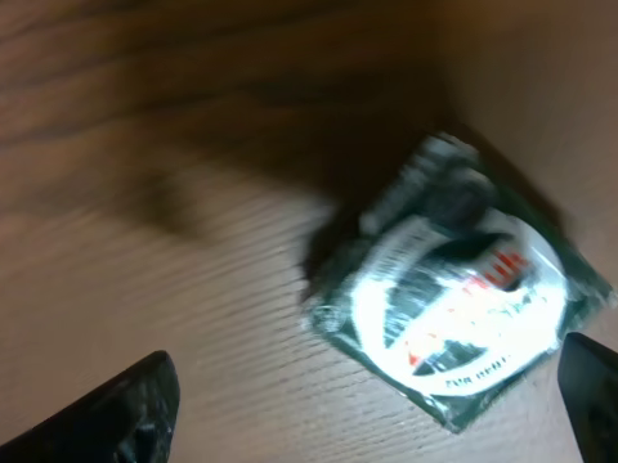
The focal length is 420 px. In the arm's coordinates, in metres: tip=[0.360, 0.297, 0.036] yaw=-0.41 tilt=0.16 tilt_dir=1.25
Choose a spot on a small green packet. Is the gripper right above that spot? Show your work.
Small green packet: at (455, 293)
Where the gripper would land: (358, 335)
Offset right in the picture: about 0.025 m
Offset up in the picture: about 0.013 m
Picture right, in the arm's axes = (cos(yaw), sin(yaw)) = (cos(-0.41), sin(-0.41)) = (0.917, -0.399)
Picture up, in the arm's axes = (-sin(yaw), cos(yaw)) = (0.399, 0.917)
Move = offset right * picture right + offset up * picture up = 0.025 * (0.917, -0.399) + 0.013 * (0.399, 0.917) = (0.028, 0.002) m
Target = tip + move = (0.360, 0.297) + (0.028, 0.002) = (0.388, 0.299) m
Length of the move = sqrt(0.028^2 + 0.002^2) = 0.028 m
Lined up (within 0.02 m)? 0.028 >= 0.02, so no
